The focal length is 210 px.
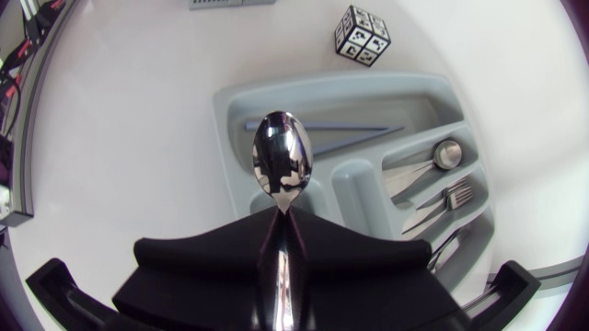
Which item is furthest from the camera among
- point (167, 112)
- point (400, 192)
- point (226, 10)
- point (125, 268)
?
point (226, 10)

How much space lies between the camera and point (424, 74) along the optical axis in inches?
9.30

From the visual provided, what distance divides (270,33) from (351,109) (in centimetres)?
15.2

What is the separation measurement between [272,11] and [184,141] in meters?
0.24

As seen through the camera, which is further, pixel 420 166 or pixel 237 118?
pixel 420 166

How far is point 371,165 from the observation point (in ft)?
0.56

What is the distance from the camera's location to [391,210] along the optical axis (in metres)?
0.16

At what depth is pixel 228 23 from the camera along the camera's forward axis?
0.799 feet

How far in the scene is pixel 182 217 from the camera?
0.526 ft

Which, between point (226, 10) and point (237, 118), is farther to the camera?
point (226, 10)

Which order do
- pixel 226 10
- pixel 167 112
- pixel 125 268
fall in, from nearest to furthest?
pixel 125 268, pixel 167 112, pixel 226 10

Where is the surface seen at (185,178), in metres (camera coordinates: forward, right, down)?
(0.171, -0.090, 0.021)

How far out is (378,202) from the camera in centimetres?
16.8

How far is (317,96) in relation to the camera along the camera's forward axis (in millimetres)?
209

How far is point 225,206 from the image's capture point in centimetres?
17.4

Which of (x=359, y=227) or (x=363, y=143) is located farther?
(x=363, y=143)

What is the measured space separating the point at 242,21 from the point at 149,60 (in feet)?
0.46

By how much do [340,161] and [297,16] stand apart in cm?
26.0

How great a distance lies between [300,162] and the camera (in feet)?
0.31

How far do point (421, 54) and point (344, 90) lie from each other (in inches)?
13.30

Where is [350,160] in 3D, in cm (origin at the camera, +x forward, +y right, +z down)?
(16.8, 5.3, 0.4)

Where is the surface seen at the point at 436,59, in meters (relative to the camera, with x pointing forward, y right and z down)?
(0.399, 0.393, -0.251)

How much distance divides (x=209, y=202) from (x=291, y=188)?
0.10m
